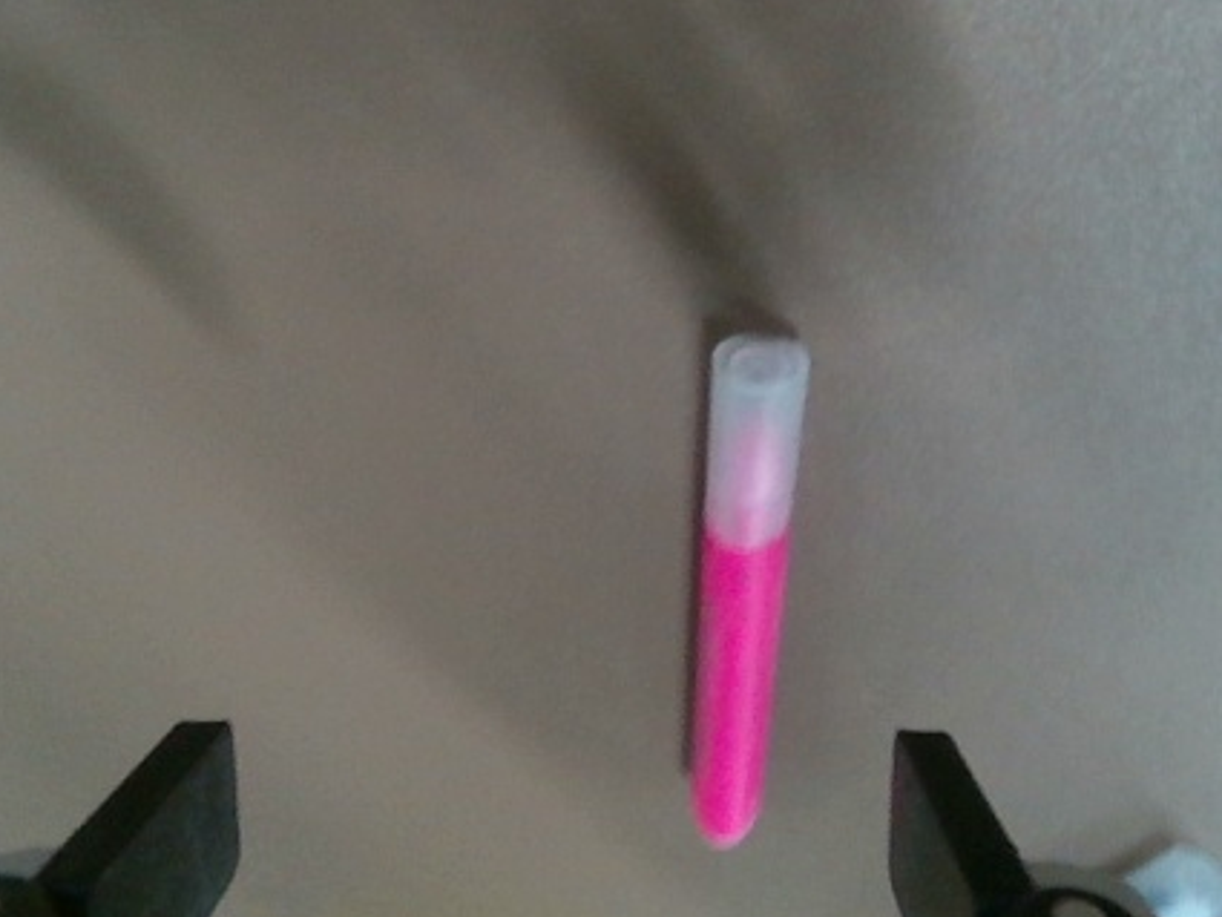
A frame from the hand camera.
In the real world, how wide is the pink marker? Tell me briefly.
The true width of the pink marker is 0.6 in.

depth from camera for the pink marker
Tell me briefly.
The range from the camera to the pink marker is 6.9 in.

